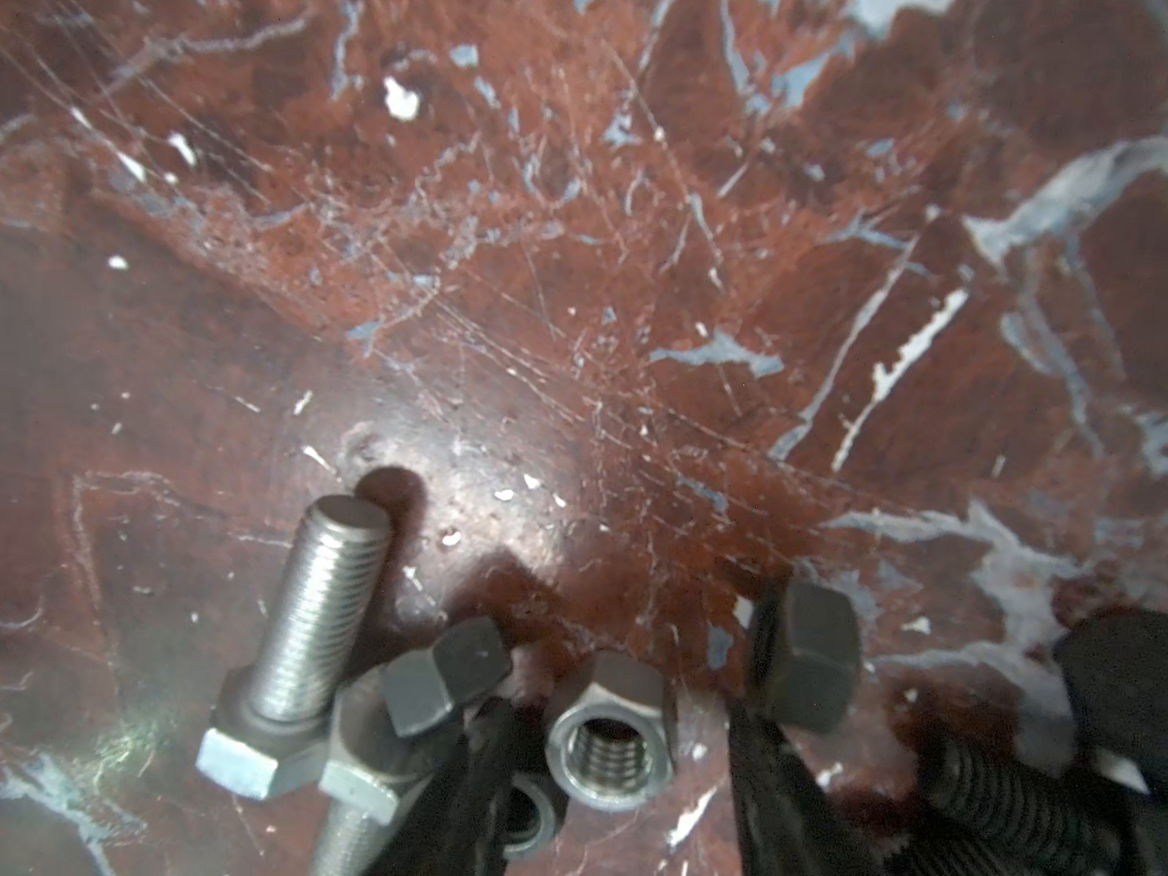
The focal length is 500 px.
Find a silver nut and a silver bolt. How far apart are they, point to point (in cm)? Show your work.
Silver nut: at (601, 748), depth ≈ 9.9 cm
Silver bolt: at (345, 532), depth ≈ 8.7 cm
Offset in the image plane ≈ 6.1 cm
Depth offset = 9.9 - 8.7 = 1.2 cm
Total distance = sqrt(offset in the image plane^2 + depth offset^2) = sqrt(6.1^2 + 1.2^2) = 6.2 cm
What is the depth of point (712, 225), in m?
0.081
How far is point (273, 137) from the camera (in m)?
0.087
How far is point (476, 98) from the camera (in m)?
0.081
